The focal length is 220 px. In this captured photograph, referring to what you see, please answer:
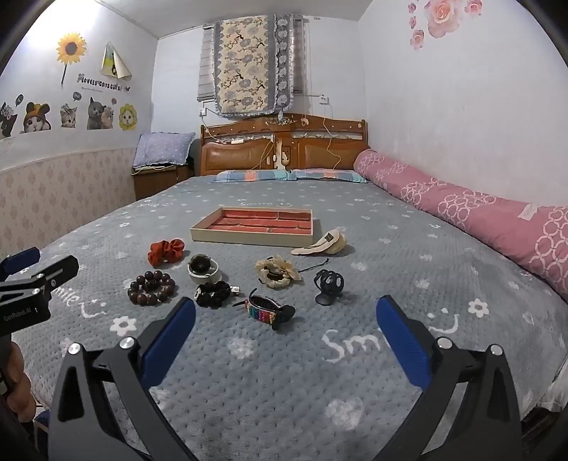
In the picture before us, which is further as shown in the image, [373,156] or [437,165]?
[373,156]

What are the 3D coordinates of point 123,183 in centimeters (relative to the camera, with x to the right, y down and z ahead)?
(-163.1, -49.7, 173.5)

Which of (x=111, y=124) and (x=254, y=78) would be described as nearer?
(x=111, y=124)

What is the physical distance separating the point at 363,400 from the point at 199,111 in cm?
263.5

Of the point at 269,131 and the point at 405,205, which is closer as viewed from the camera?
the point at 405,205

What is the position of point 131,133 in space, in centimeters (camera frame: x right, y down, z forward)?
(-163.7, -106.5, 173.8)

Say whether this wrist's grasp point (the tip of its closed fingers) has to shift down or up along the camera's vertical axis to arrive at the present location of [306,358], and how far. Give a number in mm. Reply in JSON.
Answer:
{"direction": "down", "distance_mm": 110}

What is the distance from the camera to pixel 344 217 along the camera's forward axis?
76.6cm

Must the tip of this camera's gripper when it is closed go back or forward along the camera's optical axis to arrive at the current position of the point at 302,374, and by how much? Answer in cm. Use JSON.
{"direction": "forward", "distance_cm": 7.2}

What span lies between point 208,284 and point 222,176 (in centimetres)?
153.0

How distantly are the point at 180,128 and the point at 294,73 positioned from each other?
1411 mm

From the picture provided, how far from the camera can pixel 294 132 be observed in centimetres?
210.6

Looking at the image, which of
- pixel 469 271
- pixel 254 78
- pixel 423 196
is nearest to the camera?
pixel 469 271

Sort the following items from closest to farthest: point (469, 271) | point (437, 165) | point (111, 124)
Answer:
point (469, 271), point (437, 165), point (111, 124)

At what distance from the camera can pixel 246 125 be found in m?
2.086

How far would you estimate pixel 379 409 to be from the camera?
0.147 m

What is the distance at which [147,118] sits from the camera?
6.468 feet

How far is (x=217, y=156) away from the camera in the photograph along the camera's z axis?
81.38 inches

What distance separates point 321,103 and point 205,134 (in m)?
1.295

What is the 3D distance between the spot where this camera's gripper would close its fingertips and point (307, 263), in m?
0.335

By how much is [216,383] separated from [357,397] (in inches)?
5.83

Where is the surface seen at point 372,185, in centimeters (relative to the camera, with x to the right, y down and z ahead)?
(67.0, -35.6, 155.5)

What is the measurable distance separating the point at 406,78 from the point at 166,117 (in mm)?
2481

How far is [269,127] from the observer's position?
2.089m

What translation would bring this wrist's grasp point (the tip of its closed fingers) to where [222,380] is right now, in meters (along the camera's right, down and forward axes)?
(-0.068, 0.123, 0.060)

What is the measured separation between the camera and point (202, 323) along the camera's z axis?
27.3cm

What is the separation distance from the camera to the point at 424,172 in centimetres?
116.0
